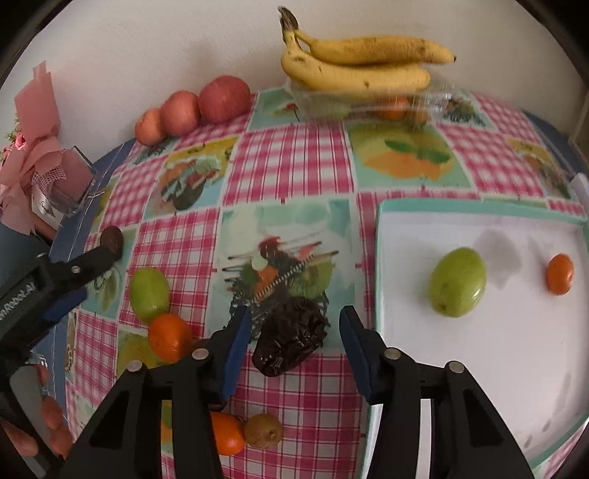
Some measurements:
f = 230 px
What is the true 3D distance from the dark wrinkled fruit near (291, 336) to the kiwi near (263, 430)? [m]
Best guess: 0.06 metres.
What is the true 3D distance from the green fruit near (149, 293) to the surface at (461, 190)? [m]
Best guess: 0.27 metres.
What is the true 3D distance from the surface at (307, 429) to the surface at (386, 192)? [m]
Best guess: 0.19 metres.
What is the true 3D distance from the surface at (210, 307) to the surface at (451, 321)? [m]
Best guess: 0.18 metres.
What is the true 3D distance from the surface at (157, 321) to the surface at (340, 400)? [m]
Best guess: 0.14 metres.
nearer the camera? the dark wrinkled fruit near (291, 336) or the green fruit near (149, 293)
The dark wrinkled fruit is in front.
